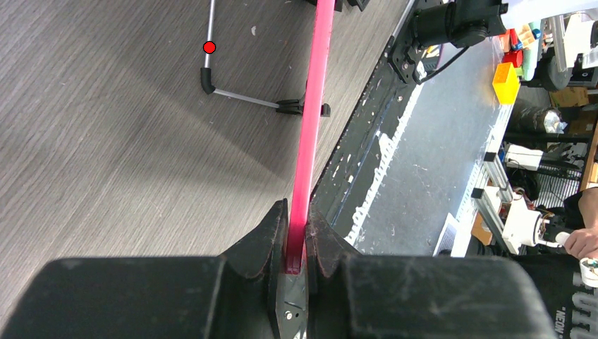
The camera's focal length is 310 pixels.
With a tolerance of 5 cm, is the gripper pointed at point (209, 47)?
No.
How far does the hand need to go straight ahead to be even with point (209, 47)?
~21.5 cm.
